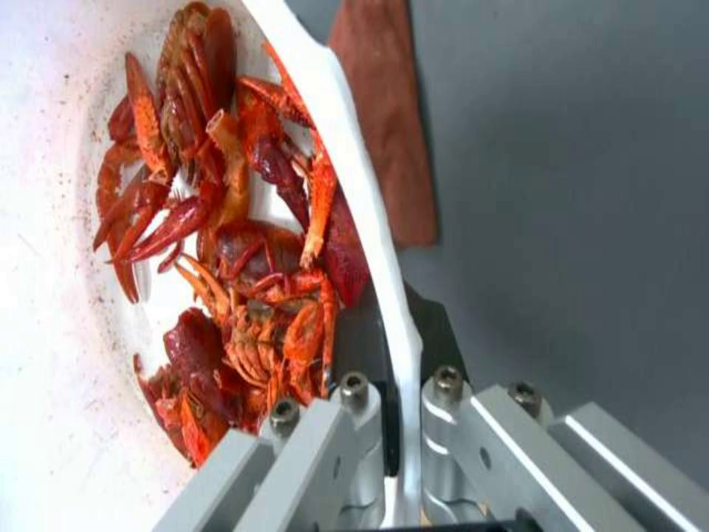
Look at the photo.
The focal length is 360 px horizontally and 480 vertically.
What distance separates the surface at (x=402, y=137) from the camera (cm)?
39.3 centimeters.

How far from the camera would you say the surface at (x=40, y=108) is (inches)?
6.4 inches.

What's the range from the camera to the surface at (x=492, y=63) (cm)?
33.6 centimeters.

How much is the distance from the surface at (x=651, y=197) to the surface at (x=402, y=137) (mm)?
226 millimeters.

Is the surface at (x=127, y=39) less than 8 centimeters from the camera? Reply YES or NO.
NO.

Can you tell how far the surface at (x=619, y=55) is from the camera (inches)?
11.1 inches.

